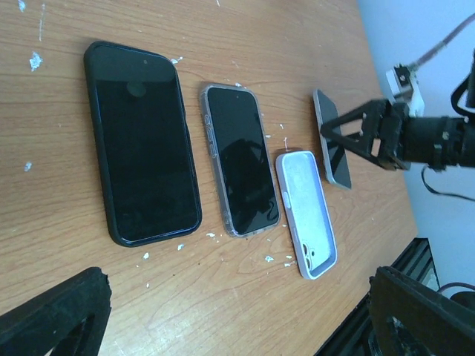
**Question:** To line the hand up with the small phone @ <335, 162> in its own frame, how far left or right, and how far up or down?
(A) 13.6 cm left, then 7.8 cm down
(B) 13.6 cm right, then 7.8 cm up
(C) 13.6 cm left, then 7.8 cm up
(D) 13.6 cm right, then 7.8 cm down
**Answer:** D

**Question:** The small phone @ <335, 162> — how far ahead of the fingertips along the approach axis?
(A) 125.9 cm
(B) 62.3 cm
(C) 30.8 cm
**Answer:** C

